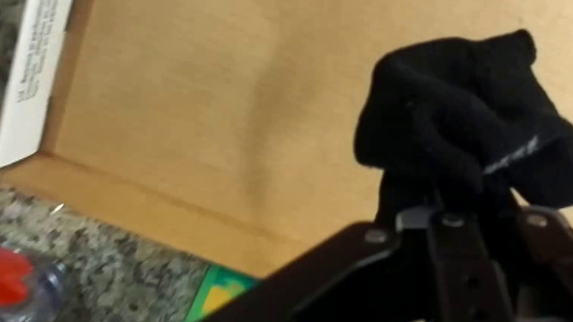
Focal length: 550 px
What depth would a depth sensor at the camera report for the spot at pixel (7, 108), in cm?
Answer:
Roughly 33.5 centimeters
I want to know how far the spot at pixel (289, 252) is from the camera. Use cm.
Answer:
Roughly 37.3 centimeters
I want to know how far the spot at pixel (385, 97) is from the camera. Use cm.
Answer:
Roughly 15.0 centimeters
What distance separates the spot at pixel (114, 169) from the camera, in cm?
Answer:
Roughly 37.6 centimeters
Could you estimate how far the spot at pixel (363, 246) is from the camera, in cm?
Answer:
Roughly 11.5 centimeters
Find the distance between the spot at pixel (431, 133) and the camera. Use cm.
Answer:
Roughly 13.8 centimeters
